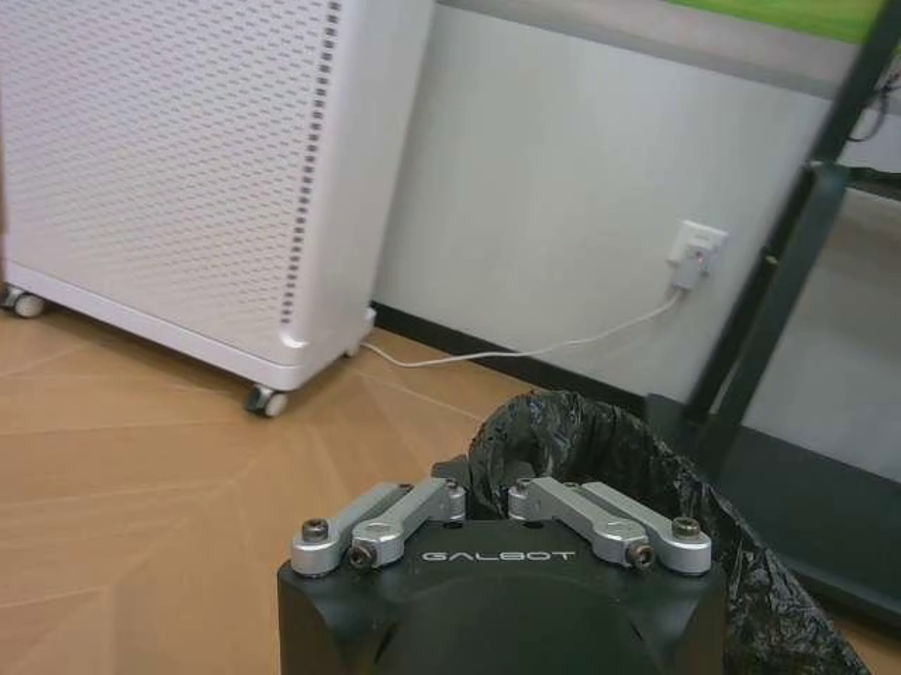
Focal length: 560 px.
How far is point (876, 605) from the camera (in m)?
0.73
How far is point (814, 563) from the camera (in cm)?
77.1
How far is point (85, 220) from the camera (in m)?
0.86
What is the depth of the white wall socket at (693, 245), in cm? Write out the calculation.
Actual span ≈ 8.5 cm
Endpoints: (676, 237), (717, 256)
Apparent span = √((717 − 676)² + (256 − 237)²) = 45 px
Depth = focal length × actual span / apparent span = 560 × 8.5 / 45 = 105.8 cm
